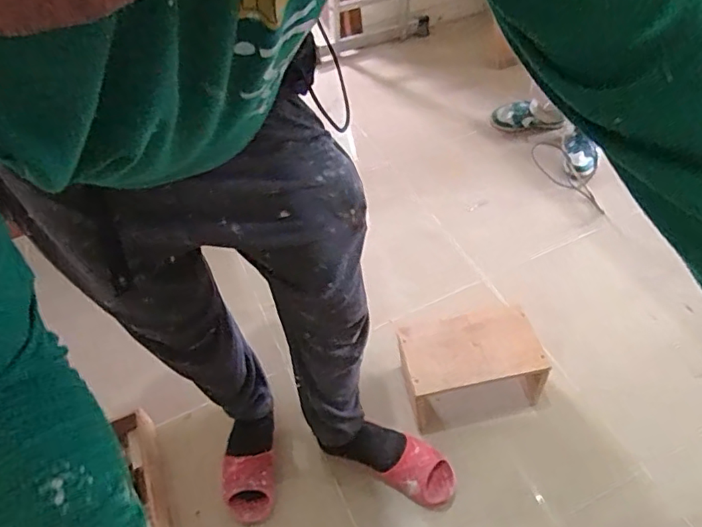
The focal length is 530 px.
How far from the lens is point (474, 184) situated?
188.9 centimetres

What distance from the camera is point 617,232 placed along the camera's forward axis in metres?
1.586

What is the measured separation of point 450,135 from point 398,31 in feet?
2.269

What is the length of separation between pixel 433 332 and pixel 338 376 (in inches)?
11.24

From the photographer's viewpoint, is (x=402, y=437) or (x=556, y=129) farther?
(x=556, y=129)

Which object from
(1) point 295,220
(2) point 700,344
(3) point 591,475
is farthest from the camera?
(2) point 700,344

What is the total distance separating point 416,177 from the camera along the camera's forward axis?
1881 mm

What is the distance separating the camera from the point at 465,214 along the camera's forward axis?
178.8cm

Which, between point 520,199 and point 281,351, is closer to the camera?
point 281,351

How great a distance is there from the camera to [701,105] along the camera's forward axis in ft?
0.684

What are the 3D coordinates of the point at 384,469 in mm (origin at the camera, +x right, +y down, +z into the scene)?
(75, 451, 1169)

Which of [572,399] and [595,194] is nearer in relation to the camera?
[572,399]

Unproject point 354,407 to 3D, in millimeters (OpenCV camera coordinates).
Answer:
(7, 301, 1114)

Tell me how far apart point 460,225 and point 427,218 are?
112 mm

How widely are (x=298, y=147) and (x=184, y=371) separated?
21.62 inches

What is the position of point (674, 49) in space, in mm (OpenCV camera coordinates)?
(126, -83, 202)

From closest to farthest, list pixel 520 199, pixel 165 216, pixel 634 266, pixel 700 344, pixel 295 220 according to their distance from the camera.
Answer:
pixel 165 216 < pixel 295 220 < pixel 700 344 < pixel 634 266 < pixel 520 199

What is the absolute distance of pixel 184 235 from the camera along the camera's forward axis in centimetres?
68.6

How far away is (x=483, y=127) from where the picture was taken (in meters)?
2.084

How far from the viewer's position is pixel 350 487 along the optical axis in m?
1.208

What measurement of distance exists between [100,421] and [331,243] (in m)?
0.454

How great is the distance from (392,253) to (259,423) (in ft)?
2.139

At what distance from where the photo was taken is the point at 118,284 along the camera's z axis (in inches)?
27.96
